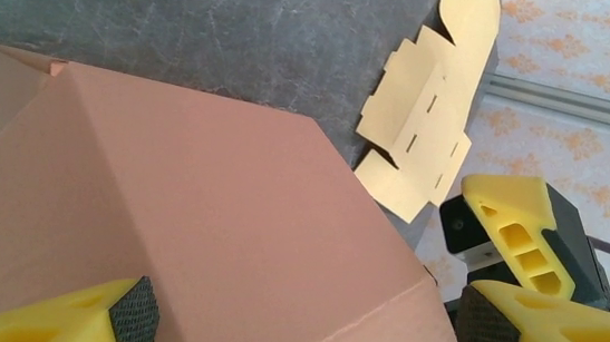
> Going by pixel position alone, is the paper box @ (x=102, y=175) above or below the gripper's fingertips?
Above
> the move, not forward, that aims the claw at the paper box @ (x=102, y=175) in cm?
Left 5.4 cm; up 1.4 cm
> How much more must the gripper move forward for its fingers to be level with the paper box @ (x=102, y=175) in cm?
2.8 cm
